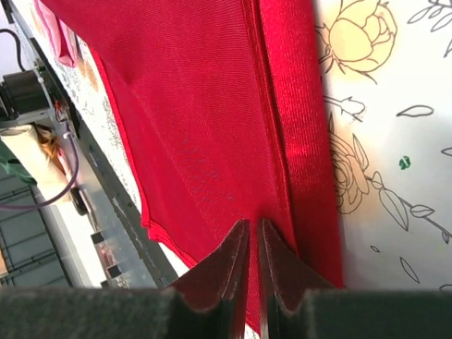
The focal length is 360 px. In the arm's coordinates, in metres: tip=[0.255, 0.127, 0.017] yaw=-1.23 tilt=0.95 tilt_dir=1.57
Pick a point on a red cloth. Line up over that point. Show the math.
Red cloth: pixel (220, 113)
Spot straight below the gripper: (257, 226)
Error right in the image ≈ -0.024 m
Error up in the image ≈ 0.041 m
Image right, in the arm's axes = (cos(yaw), sin(yaw)) = (cos(-1.23), sin(-1.23)) = (0.334, -0.942)
Image up, in the arm's axes = (-sin(yaw), cos(yaw)) = (0.942, 0.334)
Move = error right × image right + error up × image up = -0.024 × (0.334, -0.942) + 0.041 × (0.942, 0.334) = (0.031, 0.036) m
New position = tip + move = (0.255, 0.127) + (0.031, 0.036) = (0.286, 0.163) m
Length of the move = √(0.031² + 0.036²) = 0.048 m
Lined up before moving (within 0.02 m)? 0.048 ≥ 0.02, so no
